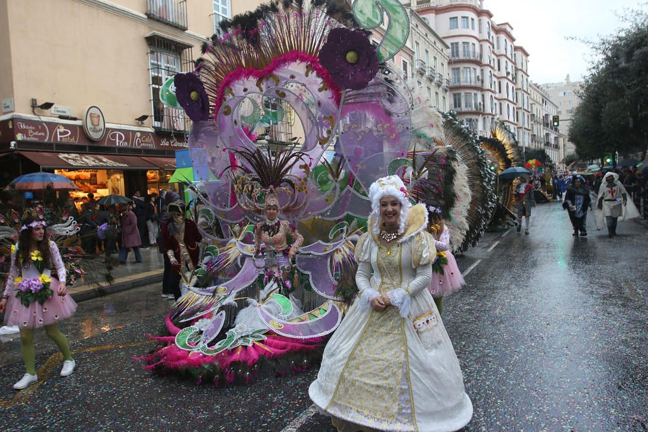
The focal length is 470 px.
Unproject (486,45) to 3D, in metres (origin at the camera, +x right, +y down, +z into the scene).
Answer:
(19.62, -20.51, 56.75)

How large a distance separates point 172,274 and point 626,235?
38.6ft

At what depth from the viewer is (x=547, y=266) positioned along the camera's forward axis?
30.4ft

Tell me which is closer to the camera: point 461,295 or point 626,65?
point 461,295

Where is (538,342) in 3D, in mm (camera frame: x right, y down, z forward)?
(2301, 1365, 5066)

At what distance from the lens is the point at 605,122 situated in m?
18.5

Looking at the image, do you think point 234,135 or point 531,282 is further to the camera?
point 531,282

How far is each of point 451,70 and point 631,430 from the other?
182ft

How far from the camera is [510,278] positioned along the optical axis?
27.5ft

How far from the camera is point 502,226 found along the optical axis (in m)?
16.1

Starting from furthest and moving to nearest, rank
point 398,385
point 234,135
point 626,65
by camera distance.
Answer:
point 626,65 > point 234,135 > point 398,385

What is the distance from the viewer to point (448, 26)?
175ft

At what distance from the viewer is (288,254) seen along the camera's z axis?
5.55 metres

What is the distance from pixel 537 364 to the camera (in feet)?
14.8

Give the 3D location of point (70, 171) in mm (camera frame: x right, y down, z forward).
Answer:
(-7442, -1315, 13867)

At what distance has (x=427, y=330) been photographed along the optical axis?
128 inches

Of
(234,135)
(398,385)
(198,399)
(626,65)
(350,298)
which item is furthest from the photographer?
(626,65)

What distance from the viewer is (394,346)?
10.4ft

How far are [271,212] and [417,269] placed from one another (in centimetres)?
261

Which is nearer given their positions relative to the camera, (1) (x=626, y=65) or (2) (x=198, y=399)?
(2) (x=198, y=399)

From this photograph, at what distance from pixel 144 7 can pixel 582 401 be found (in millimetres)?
17030

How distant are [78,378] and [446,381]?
3731mm

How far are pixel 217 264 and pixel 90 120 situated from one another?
10231 mm
